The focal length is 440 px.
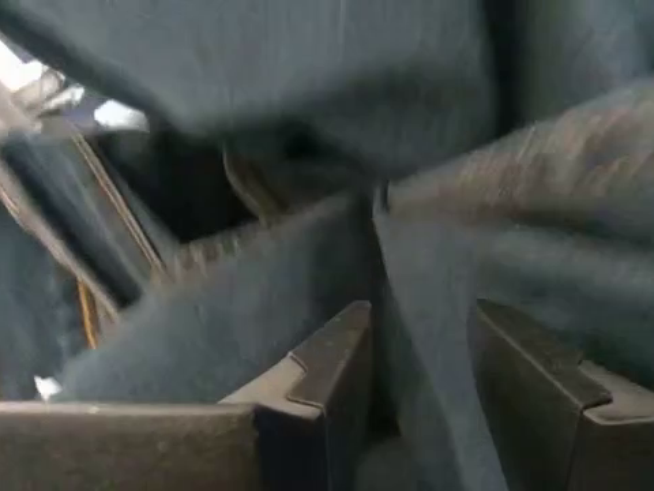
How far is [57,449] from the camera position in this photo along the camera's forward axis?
0.038 meters

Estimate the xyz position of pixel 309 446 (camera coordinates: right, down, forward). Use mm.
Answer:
(-2, 24, 54)

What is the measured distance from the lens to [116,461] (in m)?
0.038

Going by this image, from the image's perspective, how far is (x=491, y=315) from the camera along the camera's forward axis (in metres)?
0.089

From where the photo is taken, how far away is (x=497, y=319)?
3.40 inches

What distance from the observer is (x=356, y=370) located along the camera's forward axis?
0.080 m

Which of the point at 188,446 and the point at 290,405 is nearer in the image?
the point at 188,446

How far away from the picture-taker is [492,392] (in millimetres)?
84

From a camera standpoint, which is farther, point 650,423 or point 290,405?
point 290,405

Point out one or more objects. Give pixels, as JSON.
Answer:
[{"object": "dark garment", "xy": [418, 314]}]

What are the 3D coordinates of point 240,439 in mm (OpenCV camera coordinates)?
(-7, 16, 36)

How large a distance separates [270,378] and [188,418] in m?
0.033

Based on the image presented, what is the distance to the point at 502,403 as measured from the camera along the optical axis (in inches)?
3.13

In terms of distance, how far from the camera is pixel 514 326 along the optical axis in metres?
0.083

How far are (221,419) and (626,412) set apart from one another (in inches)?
1.96

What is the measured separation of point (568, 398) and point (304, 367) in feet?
0.129
